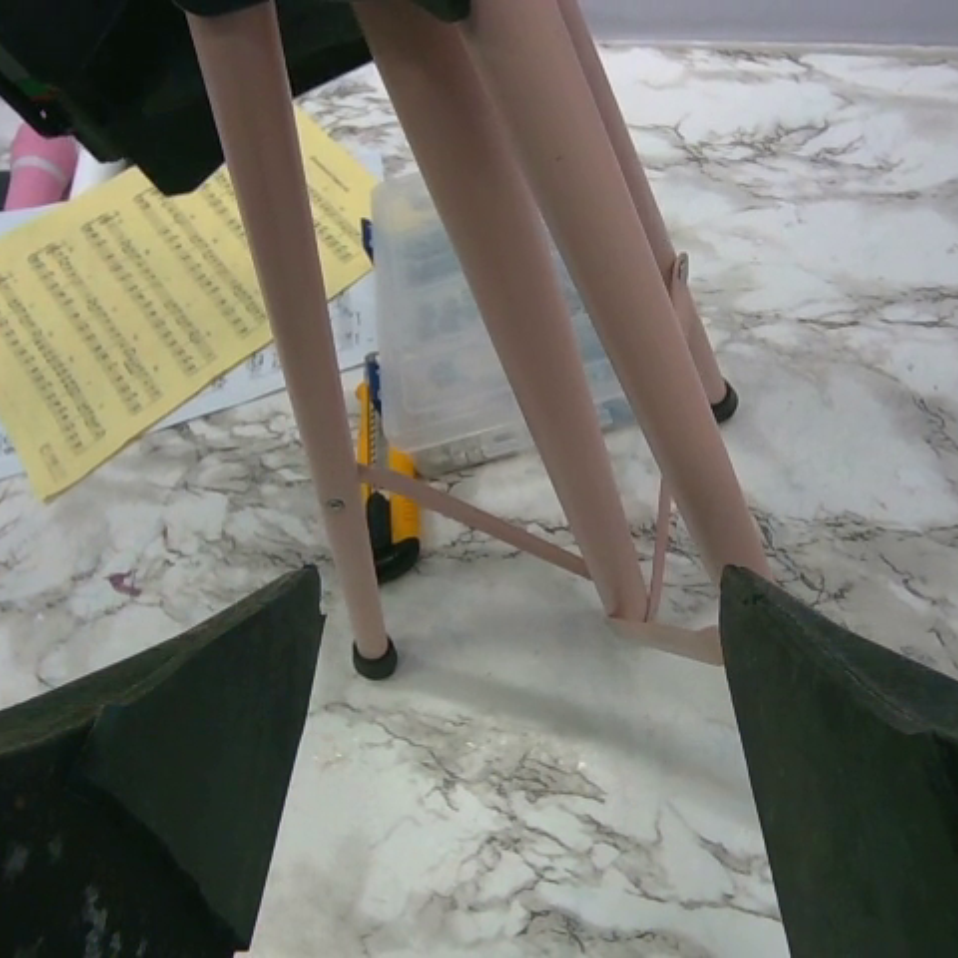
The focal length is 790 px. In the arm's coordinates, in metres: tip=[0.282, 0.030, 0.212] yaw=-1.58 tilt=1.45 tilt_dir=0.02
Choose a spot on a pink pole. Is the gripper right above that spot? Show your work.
Pink pole: pixel (521, 40)
Spot straight below the gripper: (637, 798)
Gap right in the picture: about 0.021 m, after correcting for the viewing angle (in raw pixels, the point is left of the landing spot)
Gap up in the picture: about 0.038 m
Picture right, in the arm's axes = (cos(yaw), sin(yaw)) = (cos(-1.58), sin(-1.58)) = (-0.009, -1.000)
Picture up, in the arm's axes = (-sin(yaw), cos(yaw)) = (1.000, -0.009)
Move = gap right * picture right + gap up * picture up = 0.021 * (-0.009, -1.000) + 0.038 * (1.000, -0.009) = (0.038, -0.021) m
Goal = tip + move = (0.282, 0.030) + (0.038, -0.021) = (0.320, 0.009) m
Distance to move = sqrt(0.038^2 + (-0.021)^2) = 0.043 m
Lined up (within 0.02 m)? 0.043 >= 0.02, so no
